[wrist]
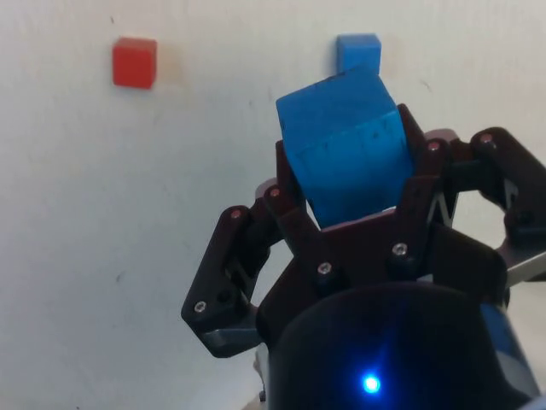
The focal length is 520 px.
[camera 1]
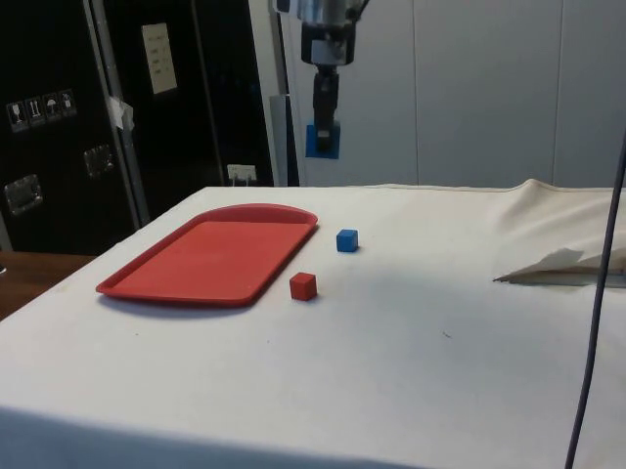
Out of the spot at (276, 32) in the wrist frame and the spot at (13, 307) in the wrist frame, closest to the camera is the spot at (276, 32) in the wrist frame.
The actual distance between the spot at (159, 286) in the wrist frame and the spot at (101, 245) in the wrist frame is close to 2.9 inches.
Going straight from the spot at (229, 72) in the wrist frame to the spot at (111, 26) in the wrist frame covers 3.7 inches.
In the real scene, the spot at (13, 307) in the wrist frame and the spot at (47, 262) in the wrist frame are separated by 2.8 inches, point to point.
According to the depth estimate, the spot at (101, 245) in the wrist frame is 19.7 inches from the camera.
